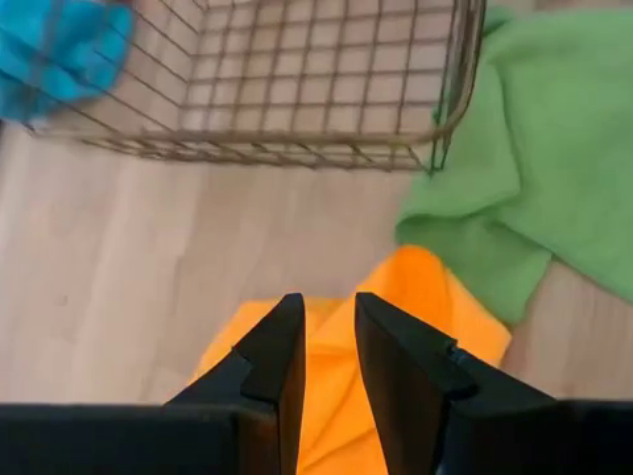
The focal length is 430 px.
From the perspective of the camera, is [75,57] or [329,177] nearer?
[329,177]

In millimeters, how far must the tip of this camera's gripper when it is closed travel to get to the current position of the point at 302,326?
23

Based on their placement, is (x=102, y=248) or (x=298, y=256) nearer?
(x=298, y=256)

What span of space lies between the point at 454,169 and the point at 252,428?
0.896 feet

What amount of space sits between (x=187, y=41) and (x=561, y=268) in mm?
378

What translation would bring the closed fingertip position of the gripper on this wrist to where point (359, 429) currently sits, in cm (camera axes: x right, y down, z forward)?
(2.4, 9.7, 15.1)

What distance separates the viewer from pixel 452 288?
0.259m

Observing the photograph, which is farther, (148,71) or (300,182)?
(148,71)

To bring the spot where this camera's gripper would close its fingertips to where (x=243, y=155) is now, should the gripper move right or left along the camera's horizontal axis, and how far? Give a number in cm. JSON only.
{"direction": "left", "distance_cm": 6.6}

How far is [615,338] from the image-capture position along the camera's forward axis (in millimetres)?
270

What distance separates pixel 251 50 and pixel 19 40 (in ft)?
0.731

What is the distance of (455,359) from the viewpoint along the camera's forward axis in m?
0.070

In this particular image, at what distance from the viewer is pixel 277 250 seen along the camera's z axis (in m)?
0.342

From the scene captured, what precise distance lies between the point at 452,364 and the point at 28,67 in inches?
18.79

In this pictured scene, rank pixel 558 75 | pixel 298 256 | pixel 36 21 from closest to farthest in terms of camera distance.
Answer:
pixel 558 75
pixel 298 256
pixel 36 21

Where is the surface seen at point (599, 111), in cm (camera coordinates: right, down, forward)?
(17.1, -7.6, 27.1)

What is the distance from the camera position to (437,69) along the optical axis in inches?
13.18

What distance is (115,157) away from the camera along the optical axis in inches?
16.12

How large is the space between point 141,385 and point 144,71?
0.304 meters

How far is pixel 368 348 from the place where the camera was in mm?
91

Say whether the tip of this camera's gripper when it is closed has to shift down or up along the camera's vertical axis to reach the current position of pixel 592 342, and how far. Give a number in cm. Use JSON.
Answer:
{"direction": "down", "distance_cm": 4.4}

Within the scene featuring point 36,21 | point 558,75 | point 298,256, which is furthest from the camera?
point 36,21

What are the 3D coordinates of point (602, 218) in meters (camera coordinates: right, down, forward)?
(0.176, -0.012, 0.275)

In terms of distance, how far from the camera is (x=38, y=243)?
416 mm

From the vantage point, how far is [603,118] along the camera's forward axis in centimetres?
27.1

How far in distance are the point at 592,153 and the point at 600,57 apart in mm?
57

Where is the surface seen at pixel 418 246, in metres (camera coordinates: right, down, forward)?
(0.068, 0.006, 0.296)
